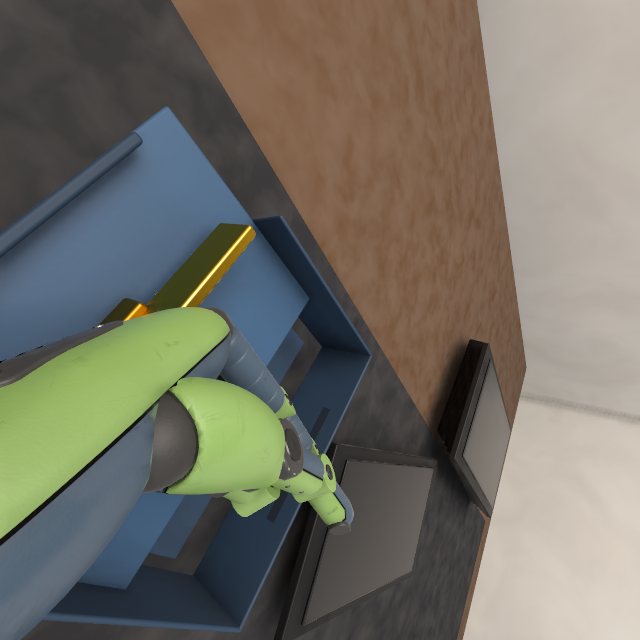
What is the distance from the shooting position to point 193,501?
0.928 feet

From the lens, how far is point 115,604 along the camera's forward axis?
0.552 ft

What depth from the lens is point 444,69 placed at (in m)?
0.604

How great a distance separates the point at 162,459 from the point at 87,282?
128mm

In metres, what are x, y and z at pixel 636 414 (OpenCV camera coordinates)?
(1.600, 0.478, 1.709)

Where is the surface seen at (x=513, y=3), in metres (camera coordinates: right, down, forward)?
(0.444, -0.726, 0.776)

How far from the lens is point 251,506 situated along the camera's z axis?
129mm

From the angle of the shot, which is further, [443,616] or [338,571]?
[443,616]

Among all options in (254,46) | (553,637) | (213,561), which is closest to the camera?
(213,561)

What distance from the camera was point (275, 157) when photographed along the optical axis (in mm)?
332

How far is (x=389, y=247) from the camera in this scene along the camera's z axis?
1.691 feet

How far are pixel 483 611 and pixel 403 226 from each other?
1.902 meters

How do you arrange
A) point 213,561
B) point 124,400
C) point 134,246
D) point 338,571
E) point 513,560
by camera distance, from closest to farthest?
point 124,400, point 134,246, point 213,561, point 338,571, point 513,560

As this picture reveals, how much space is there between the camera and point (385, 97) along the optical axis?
469 mm

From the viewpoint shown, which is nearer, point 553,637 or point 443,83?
point 443,83

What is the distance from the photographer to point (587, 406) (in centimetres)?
184.8

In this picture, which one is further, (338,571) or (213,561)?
(338,571)

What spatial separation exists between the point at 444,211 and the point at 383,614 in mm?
750

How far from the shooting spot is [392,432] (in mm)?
559

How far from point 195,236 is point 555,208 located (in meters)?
1.264

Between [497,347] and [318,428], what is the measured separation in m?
1.002

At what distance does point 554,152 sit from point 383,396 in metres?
0.944

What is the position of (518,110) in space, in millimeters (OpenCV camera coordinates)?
(548, -578, 933)
